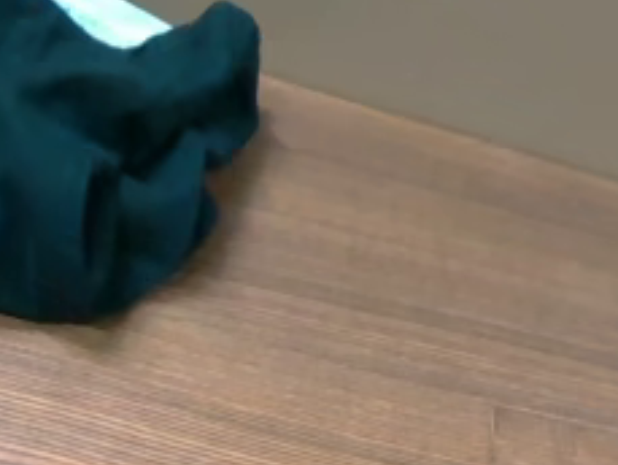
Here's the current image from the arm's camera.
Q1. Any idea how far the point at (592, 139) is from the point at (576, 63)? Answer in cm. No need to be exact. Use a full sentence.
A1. The point at (592, 139) and the point at (576, 63) sit about 6 cm from each other.

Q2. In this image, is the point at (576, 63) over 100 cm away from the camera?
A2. no

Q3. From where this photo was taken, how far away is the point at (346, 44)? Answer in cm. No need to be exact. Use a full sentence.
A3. The distance between the lens and the point at (346, 44) is 60 cm.

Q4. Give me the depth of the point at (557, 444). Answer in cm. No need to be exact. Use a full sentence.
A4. The range from the camera to the point at (557, 444) is 38 cm.

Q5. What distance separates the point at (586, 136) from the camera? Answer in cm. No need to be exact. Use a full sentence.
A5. Looking through the camera, the point at (586, 136) is about 61 cm away.

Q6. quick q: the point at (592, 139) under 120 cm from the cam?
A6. yes

